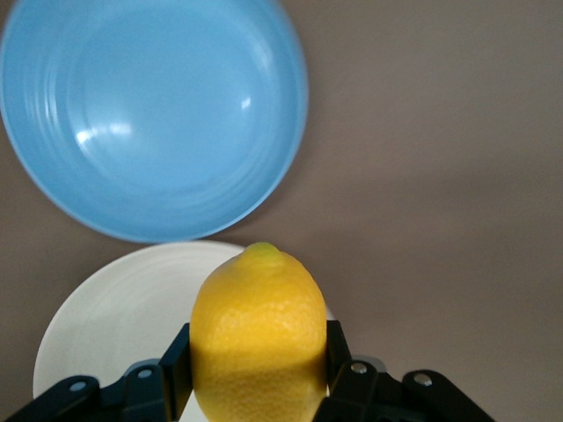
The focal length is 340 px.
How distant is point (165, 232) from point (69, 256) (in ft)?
0.273

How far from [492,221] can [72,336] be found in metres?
0.339

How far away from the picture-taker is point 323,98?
0.845 ft

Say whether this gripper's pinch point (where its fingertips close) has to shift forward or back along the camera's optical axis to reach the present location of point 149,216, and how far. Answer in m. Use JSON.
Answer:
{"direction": "forward", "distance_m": 0.077}

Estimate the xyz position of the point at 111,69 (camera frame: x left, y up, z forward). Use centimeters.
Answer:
(12.1, 10.1, 23.6)

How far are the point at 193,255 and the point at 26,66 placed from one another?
16.6cm

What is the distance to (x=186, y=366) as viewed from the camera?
0.132 metres

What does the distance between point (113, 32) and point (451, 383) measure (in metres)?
0.276

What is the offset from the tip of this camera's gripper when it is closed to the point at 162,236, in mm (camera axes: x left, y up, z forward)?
(74, 43, 73)

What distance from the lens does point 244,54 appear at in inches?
9.37

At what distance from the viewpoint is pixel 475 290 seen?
291 millimetres

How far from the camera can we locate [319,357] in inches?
5.41

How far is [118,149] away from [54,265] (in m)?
0.102

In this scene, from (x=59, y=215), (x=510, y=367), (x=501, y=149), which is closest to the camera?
(x=59, y=215)

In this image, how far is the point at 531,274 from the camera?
0.966ft

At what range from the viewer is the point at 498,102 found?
0.271 meters

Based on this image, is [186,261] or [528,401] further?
[528,401]

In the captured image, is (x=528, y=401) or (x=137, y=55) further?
(x=528, y=401)

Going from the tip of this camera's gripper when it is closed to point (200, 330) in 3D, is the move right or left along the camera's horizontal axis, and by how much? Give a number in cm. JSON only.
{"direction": "left", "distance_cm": 2.3}

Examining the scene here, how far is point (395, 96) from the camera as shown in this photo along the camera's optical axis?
0.263 meters

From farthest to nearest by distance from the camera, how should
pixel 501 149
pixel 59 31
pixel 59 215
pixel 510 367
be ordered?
1. pixel 510 367
2. pixel 501 149
3. pixel 59 215
4. pixel 59 31

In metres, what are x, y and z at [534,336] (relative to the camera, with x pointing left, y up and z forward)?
(-0.225, -0.111, 0.302)

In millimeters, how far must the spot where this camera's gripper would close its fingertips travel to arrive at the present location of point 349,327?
142

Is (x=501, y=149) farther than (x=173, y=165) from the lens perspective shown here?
Yes

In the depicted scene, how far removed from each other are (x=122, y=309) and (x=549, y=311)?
0.361m

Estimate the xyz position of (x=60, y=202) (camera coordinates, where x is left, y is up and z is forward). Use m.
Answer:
(0.149, 0.006, 0.225)

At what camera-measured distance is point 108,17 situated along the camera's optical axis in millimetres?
229
